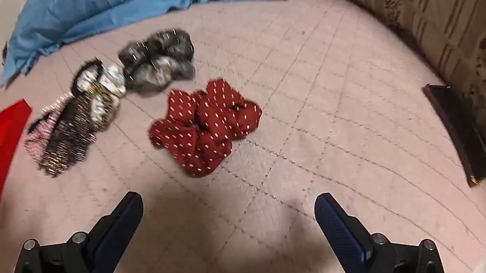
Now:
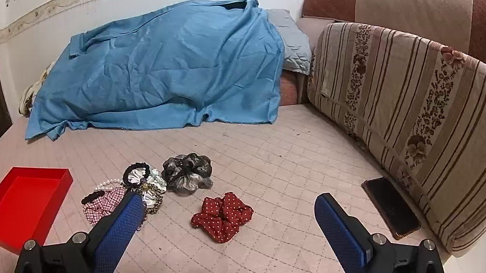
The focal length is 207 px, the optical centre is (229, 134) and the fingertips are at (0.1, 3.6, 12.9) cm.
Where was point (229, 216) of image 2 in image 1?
[210, 122]
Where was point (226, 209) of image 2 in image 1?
[205, 108]
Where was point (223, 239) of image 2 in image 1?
[202, 168]
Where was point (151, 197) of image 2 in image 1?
[99, 105]
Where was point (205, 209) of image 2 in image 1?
[169, 112]
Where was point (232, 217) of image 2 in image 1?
[216, 124]
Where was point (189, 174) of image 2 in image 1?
[155, 60]
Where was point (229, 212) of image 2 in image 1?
[211, 114]
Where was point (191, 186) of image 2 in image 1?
[158, 78]
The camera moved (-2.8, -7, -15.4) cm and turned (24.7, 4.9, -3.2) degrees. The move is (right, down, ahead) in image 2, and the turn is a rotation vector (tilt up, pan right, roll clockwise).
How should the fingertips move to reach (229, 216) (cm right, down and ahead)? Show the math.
Match in image 1: (210, 122)
Lens distortion: small
Without the rotation = (210, 122) rotated by (-24.7, -4.9, 3.2) degrees = (188, 214)
Shift in x = 188 - 229 = -41 px
Pixels from centre = 188 - 229 = -41 px
Depth = (focal length × move right - pixels from centre × move ahead) / shift = (207 × (-2.8) - (-41) × (-15.4)) / (-41) = (-579.6 - 631.4) / (-41) = -1211 / (-41) = 29.5 cm
Right of the camera ≈ 0.0 cm
Down from the camera ≈ 12.4 cm
Offset = (right, down, depth) - fingertips = (0.0, 12.4, 29.5) - (0.1, 3.6, 12.9) = (-0.1, 8.8, 16.6) cm
If I closed now, would that point be between the fingertips? no
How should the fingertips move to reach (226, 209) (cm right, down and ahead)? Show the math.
Match in image 1: (205, 108)
Lens distortion: small
Without the rotation = (205, 108) rotated by (-24.7, -4.9, 3.2) degrees = (184, 198)
Shift in x = 184 - 226 = -42 px
Pixels from centre = 184 - 229 = -45 px
Depth = (focal length × move right - pixels from centre × move ahead) / shift = (207 × (-2.8) - (-45) × (-15.4)) / (-42) = (-579.6 - 693) / (-42) = -1272.6 / (-42) = 30.3 cm
Right of the camera ≈ -0.4 cm
Down from the camera ≈ 11.5 cm
Offset = (right, down, depth) - fingertips = (-0.4, 11.5, 30.3) - (0.1, 3.6, 12.9) = (-0.5, 7.9, 17.4) cm
If I closed now, would that point be between the fingertips? no
